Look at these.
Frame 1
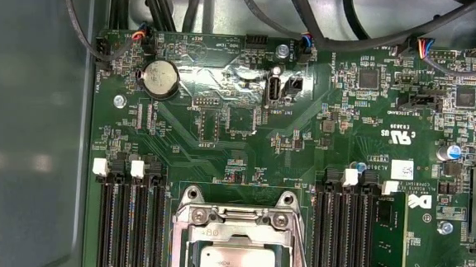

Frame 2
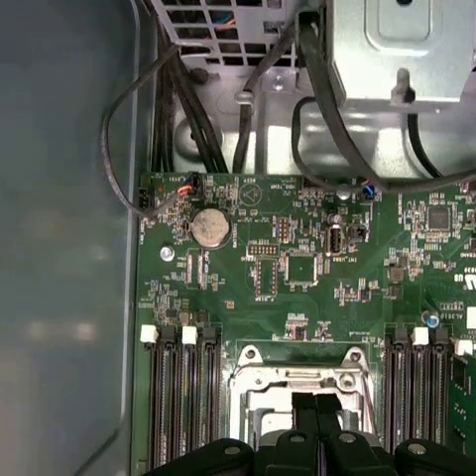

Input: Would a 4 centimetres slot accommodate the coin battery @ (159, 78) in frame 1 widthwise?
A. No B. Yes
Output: B
